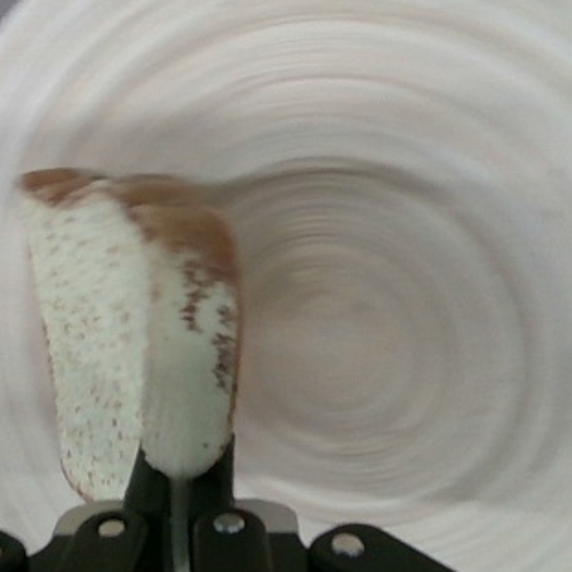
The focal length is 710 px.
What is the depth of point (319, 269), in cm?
24.6
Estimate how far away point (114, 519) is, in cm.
11.9
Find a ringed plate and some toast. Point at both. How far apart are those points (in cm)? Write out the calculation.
Ringed plate: at (506, 135), depth ≈ 20.8 cm
Toast: at (124, 328), depth ≈ 14.8 cm
Gap across the image ≈ 11.3 cm
Depth gap = 20.8 - 14.8 = 6.0 cm
Distance = √(gap across the image² + depth gap²) = √(11.3² + 6.0²) = 12.8 cm
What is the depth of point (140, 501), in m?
0.129
